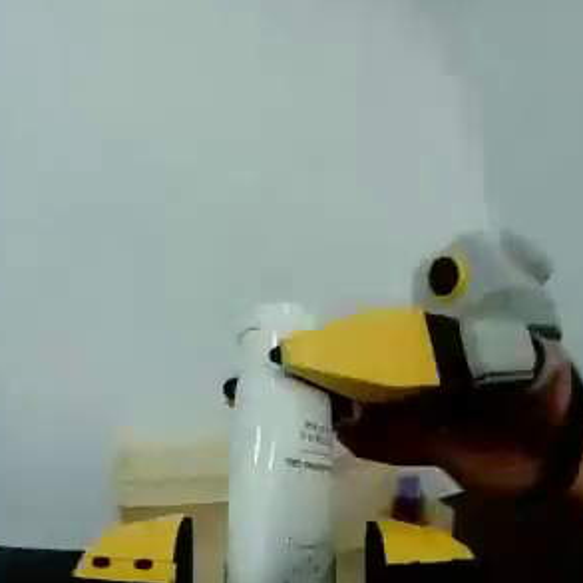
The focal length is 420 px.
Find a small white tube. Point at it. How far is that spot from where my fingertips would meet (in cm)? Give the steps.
Where the fingertips would meet: at (262, 492), depth ~ 12.4 cm
Small white tube: at (281, 558), depth ~ 9.4 cm
Ahead = object depth - fingertip depth = 9.4 - 12.4 = -3.0 cm
Right of the fingertips ~ 0.5 cm
Down from the fingertips ~ 0.6 cm
Straight-line distance = sqrt(ahead**2 + right**2 + down**2) = sqrt((-3.0)**2 + 0.5**2 + 0.6**2) = 3.1 cm
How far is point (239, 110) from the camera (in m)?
0.628
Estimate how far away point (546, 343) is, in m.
0.171
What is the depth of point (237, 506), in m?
0.102
